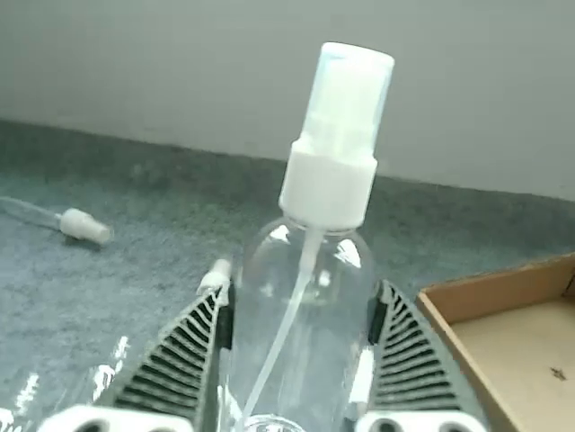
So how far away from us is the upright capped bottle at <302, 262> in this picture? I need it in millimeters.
About 108 mm
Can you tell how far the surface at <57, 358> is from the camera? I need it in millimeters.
About 265 mm
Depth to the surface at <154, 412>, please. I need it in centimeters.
About 7.6 cm
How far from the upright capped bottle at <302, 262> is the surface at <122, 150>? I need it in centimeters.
About 46.3 cm
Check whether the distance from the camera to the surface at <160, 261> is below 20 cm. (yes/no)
No
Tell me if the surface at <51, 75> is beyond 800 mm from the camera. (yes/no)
No
